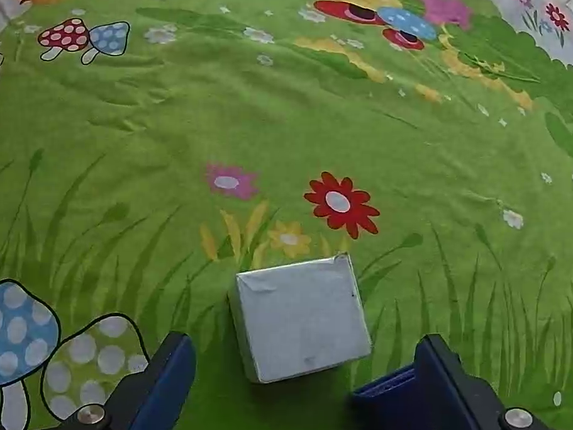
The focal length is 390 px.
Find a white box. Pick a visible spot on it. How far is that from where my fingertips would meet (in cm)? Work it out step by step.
Where the fingertips would meet: pixel (302, 335), depth ≈ 13.1 cm
White box: pixel (297, 317), depth ≈ 13.6 cm
Forward = object depth − fingertip depth = 13.6 − 13.1 = 0.5 cm
Right of the fingertips ≈ -0.2 cm
Down from the fingertips ≈ -0.5 cm
Straight-line distance = √(forward² + right² + down²) = √(0.5² + (-0.2)² + (-0.5)²) = 0.7 cm
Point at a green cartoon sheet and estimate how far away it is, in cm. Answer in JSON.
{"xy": [172, 67], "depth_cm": 20.1}
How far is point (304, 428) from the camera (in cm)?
15.3
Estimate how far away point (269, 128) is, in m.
0.204
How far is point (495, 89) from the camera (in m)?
0.293
